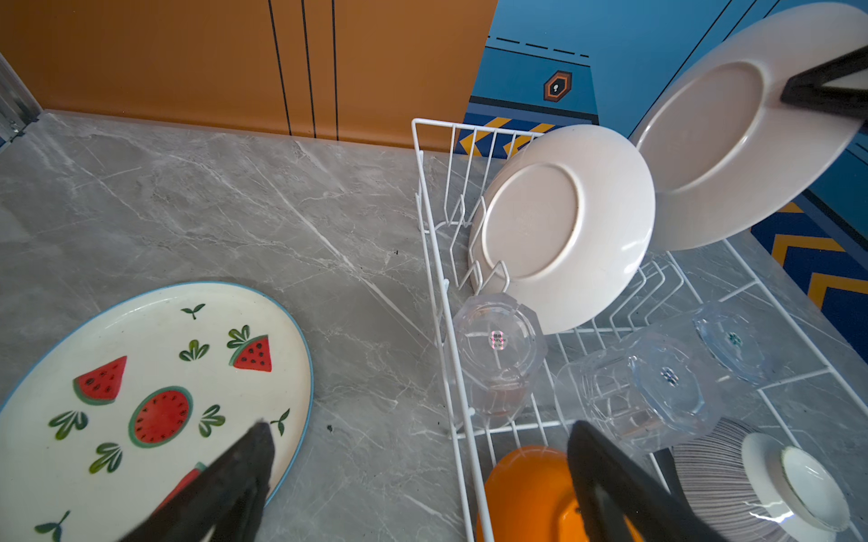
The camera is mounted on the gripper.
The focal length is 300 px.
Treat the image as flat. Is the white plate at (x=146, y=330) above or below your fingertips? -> In the image, the white plate at (x=146, y=330) is above the fingertips.
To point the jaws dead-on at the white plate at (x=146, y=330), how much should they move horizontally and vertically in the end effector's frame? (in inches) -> It's 9.4 inches to the left and 3.1 inches down in the gripper's frame.
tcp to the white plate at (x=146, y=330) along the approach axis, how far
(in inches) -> 6.1 inches along the approach axis.
